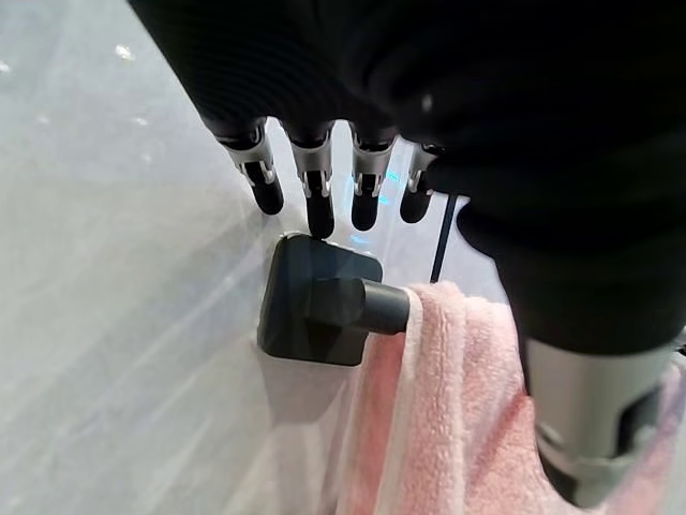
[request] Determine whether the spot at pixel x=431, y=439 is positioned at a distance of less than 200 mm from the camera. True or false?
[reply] True.
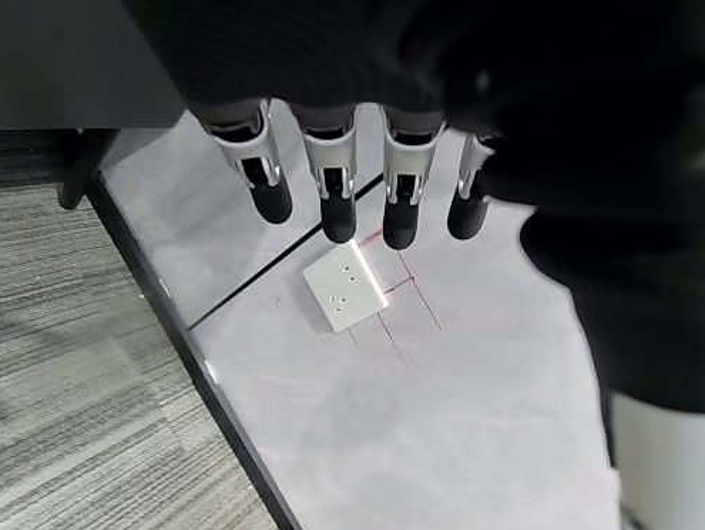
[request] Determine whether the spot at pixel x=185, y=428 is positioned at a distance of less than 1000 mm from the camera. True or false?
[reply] True.
